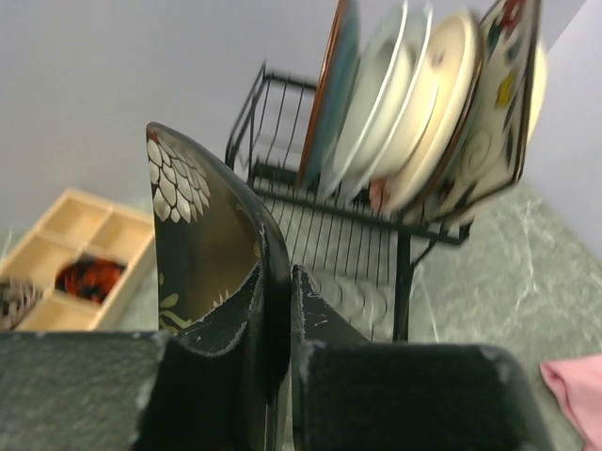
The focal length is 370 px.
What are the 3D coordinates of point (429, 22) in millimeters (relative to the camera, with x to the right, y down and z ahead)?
(107, -170, 302)

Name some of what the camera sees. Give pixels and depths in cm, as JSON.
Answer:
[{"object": "wooden compartment tray", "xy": [71, 257], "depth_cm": 52.2}]

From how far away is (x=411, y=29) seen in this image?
31.4 centimetres

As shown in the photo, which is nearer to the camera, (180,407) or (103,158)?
(180,407)

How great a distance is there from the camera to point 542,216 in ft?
2.515

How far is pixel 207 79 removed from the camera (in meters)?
0.523

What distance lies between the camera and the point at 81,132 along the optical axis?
1.679 ft

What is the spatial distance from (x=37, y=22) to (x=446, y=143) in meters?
0.442

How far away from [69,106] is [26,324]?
28.2 cm

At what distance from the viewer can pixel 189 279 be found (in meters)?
0.179

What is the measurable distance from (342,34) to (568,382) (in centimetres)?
57.7

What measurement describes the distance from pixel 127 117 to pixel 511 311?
68.5 centimetres

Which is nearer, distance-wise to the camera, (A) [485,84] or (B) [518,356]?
(A) [485,84]

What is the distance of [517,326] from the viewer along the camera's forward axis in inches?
23.99

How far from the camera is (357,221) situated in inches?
15.04

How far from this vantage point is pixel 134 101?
1.659 ft

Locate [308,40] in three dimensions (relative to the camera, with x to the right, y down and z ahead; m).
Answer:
(0.014, -0.275, 0.538)
